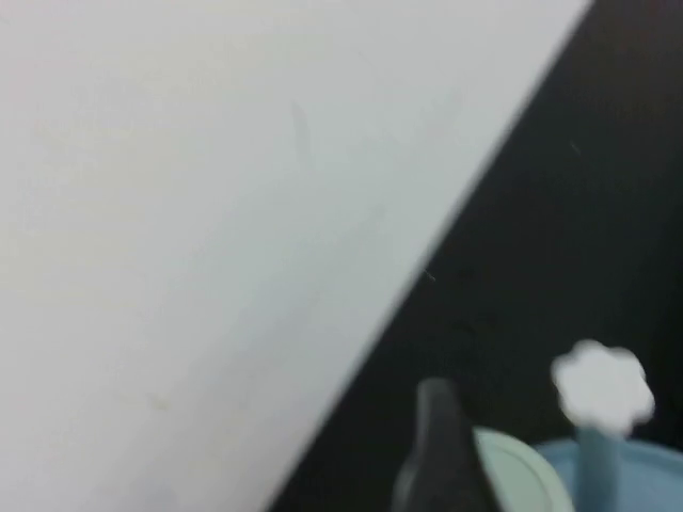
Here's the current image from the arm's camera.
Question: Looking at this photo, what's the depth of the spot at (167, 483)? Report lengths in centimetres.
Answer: 37.1 cm

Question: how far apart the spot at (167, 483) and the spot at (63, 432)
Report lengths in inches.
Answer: 3.6 in

